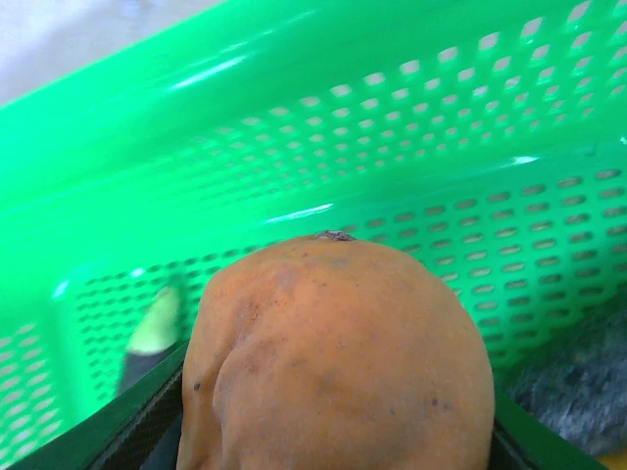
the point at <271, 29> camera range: 68 millimeters
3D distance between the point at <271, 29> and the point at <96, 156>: 61 millimeters
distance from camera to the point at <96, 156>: 100 millimeters
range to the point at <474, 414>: 67 millimeters
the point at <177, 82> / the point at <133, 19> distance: 149 millimeters
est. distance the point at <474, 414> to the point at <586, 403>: 69 millimeters
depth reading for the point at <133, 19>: 190 millimeters
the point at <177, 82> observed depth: 77 millimeters
